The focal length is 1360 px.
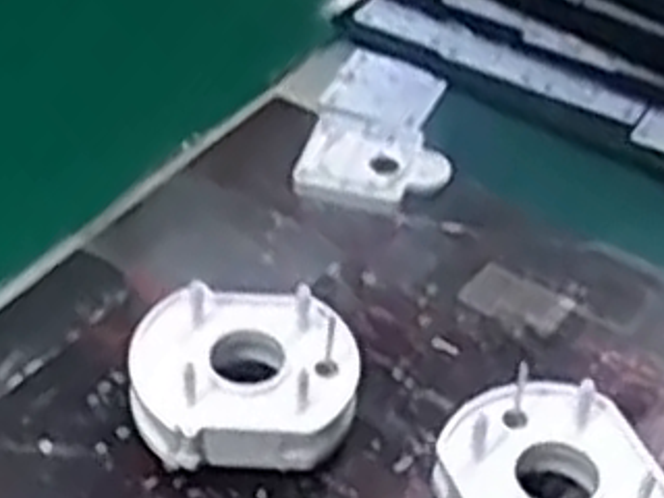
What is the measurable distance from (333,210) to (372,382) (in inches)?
3.31

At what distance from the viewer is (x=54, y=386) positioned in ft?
1.463

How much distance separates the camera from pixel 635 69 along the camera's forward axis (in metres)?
0.563

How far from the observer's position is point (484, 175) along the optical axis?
1.761 feet

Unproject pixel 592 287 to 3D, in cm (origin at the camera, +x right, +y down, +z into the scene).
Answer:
(9.2, 1.4, 49.3)

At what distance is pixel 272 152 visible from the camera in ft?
1.782

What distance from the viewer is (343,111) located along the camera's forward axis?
56.2cm

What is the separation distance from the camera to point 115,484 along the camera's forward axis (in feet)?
1.376

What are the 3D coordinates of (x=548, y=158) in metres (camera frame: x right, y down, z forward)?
(0.086, -0.036, 0.554)

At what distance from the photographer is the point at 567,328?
48.1 centimetres

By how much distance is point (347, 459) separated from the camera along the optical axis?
1.416ft

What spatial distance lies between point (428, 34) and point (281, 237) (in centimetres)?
14.5

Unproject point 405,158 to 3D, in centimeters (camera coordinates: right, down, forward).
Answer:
(2.8, -3.5, 53.5)

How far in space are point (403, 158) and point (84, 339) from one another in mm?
150

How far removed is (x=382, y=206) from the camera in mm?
513
